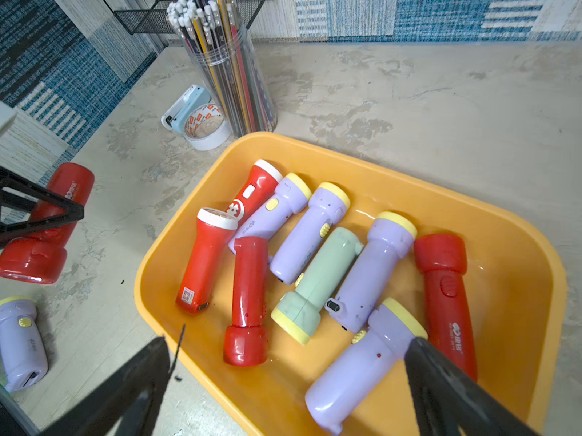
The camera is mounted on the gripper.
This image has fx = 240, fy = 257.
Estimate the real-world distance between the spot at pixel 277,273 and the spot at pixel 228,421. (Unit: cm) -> Close to 15.1 centimeters.
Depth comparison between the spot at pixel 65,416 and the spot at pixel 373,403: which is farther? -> That would be the spot at pixel 373,403.
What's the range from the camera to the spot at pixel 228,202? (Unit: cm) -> Approximately 35.2 centimeters.
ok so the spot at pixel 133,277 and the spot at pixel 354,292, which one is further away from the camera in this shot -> It's the spot at pixel 133,277.
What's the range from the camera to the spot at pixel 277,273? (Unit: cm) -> Roughly 27.7 centimeters.
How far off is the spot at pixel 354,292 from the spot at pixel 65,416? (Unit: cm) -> 22.3 centimeters or so.
